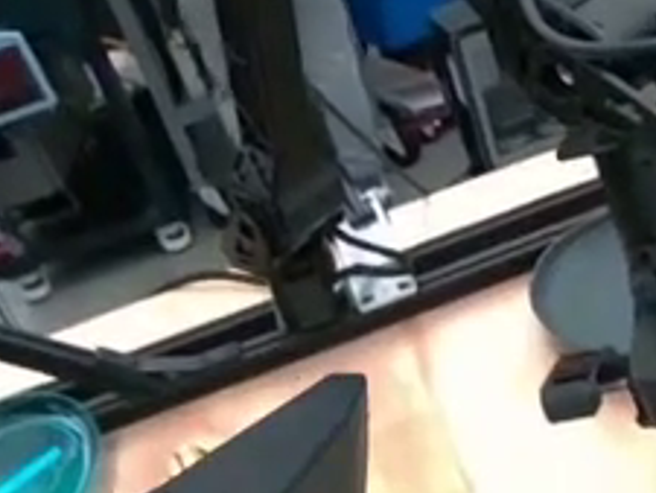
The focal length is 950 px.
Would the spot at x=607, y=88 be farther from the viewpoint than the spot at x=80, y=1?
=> no
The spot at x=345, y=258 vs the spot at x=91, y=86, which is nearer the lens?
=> spot at x=345, y=258
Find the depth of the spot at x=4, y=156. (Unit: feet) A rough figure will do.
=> 9
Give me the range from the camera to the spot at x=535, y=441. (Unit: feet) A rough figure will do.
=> 2
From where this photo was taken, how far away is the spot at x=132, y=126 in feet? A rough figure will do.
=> 10
